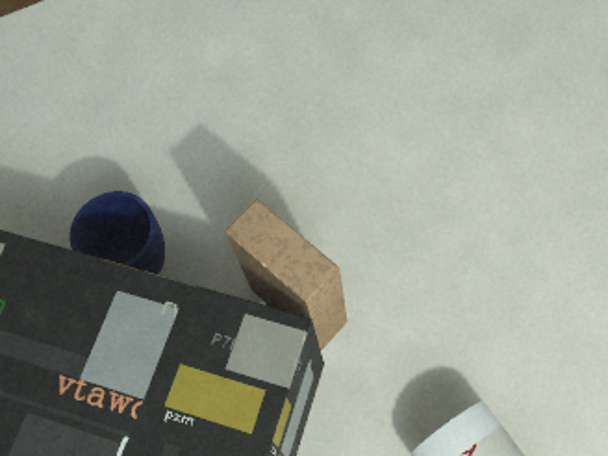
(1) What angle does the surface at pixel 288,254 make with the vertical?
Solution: Approx. 90°.
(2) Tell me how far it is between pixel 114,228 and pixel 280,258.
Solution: Approx. 14.6 cm.
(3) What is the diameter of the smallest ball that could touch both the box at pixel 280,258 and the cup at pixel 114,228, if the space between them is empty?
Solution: Approx. 5.1 cm.
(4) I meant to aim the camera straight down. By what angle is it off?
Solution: Approx. 23°.
